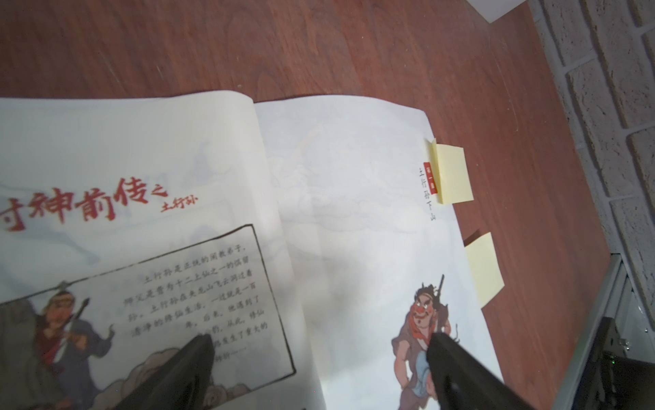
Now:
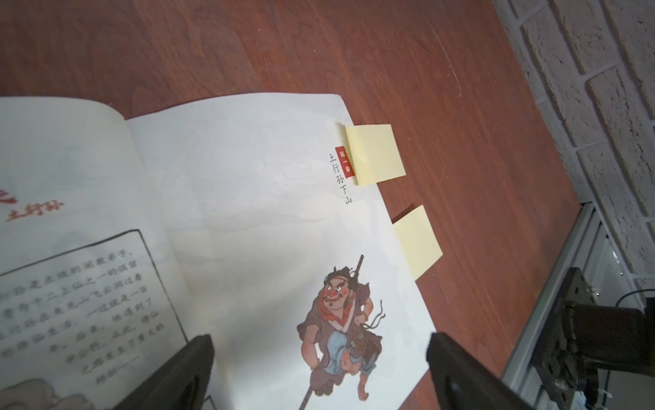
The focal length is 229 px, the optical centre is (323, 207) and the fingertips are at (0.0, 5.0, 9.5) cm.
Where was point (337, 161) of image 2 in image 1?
[424, 176]
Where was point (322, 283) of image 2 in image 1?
[413, 298]
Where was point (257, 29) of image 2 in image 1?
[360, 37]
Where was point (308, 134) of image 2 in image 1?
[402, 145]
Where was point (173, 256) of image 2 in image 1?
[285, 249]
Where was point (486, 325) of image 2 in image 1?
[535, 365]
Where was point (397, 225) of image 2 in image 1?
[468, 249]
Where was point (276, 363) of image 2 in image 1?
[370, 376]
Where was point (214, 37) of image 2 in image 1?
[326, 37]
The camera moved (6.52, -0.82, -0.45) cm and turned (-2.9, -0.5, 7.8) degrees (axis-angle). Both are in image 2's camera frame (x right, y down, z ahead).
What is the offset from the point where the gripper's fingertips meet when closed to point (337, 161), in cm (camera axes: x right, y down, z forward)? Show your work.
Same point in image 1: (424, 176)
Lens distortion: small
Corrected for the turn = (424, 176) rotated by (2.9, 0.5, -7.8) degrees = (421, 150)
Parallax in x = 421 − 337 = 84 px
Pixels from centre = 421 − 323 = 98 px
Depth = (focal length × move right − pixels from centre × move ahead) ÷ parallax = (229 × 6.52 − 98 × (-0.45)) ÷ 84 = (1493.08 − (-44.1)) ÷ 84 = 1537.18 ÷ 84 = 18.3 cm
Right of the camera ≈ 1.1 cm
Down from the camera ≈ -3.4 cm
From the fingertips = (right, down, depth) − fingertips = (1.1, -3.4, 18.3) − (0.0, 5.0, 9.5) = (1.1, -8.4, 8.8) cm
Would the fingertips close on that exact spot? no
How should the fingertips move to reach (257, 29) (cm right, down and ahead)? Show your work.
Same point in image 1: (360, 37)
Lens distortion: small
Corrected for the turn = (360, 37) rotated by (2.9, 0.5, -7.8) degrees = (338, 14)
Parallax in x = 338 − 257 = 81 px
Pixels from centre = 338 − 323 = 15 px
Depth = (focal length × move right − pixels from centre × move ahead) ÷ parallax = (229 × 6.52 − 15 × (-0.45)) ÷ 81 = (1493.08 − (-6.75)) ÷ 81 = 1499.83 ÷ 81 = 18.5 cm
Right of the camera ≈ -5.4 cm
Down from the camera ≈ -13.5 cm
From the fingertips = (right, down, depth) − fingertips = (-5.4, -13.5, 18.5) − (0.0, 5.0, 9.5) = (-5.4, -18.5, 9.0) cm
Would the fingertips close on that exact spot? no
